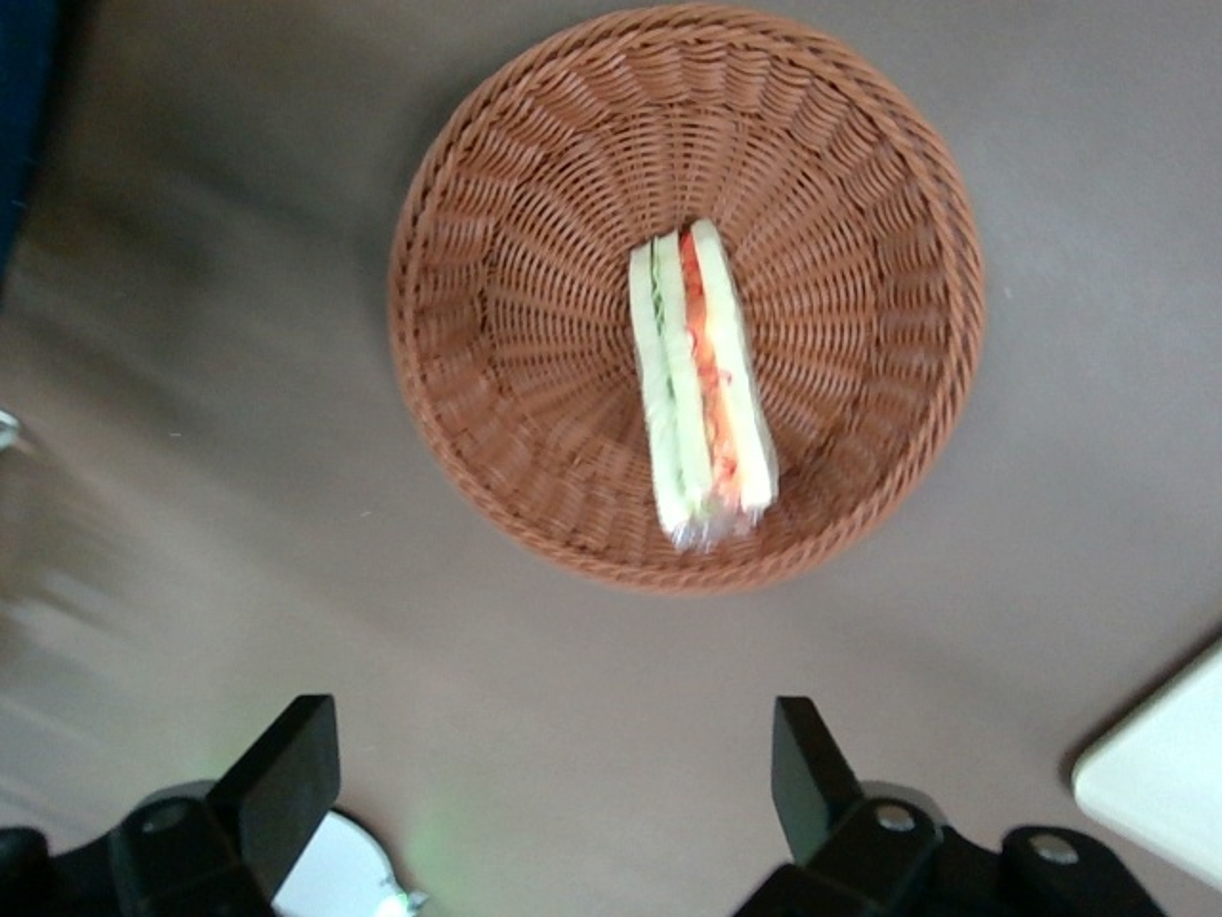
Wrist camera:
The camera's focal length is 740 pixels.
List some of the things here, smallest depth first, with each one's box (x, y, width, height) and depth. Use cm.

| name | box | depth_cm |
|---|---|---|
| wrapped sandwich | [628, 220, 149, 330] | 32.8 |
| brown wicker basket | [390, 6, 593, 588] | 37.7 |
| white plastic object | [1073, 640, 149, 248] | 49.8 |

